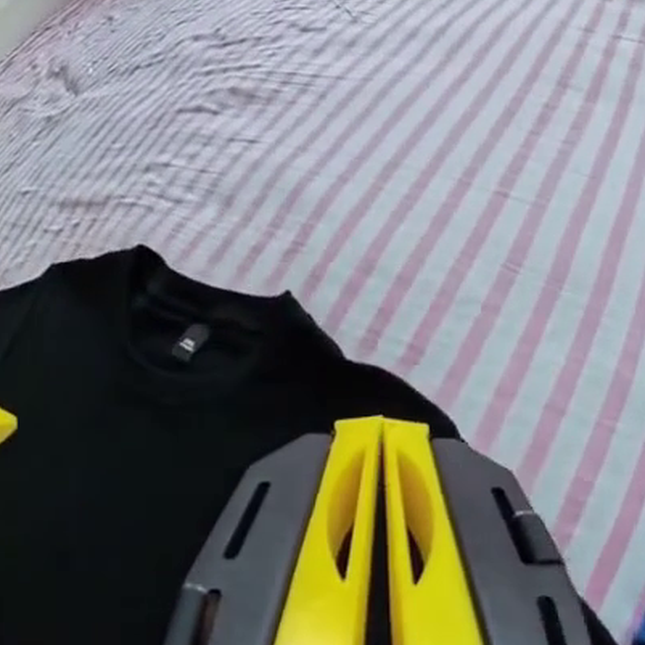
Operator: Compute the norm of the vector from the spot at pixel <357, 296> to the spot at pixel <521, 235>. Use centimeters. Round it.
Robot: 16cm.
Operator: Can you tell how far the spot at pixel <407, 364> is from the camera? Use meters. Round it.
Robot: 0.35m.
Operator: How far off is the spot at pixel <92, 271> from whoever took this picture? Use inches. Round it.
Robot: 19in.
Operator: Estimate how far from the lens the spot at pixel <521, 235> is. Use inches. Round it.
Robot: 15in.
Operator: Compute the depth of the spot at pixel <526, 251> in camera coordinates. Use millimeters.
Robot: 372mm.
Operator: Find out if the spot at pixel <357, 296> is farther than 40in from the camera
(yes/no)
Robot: No.
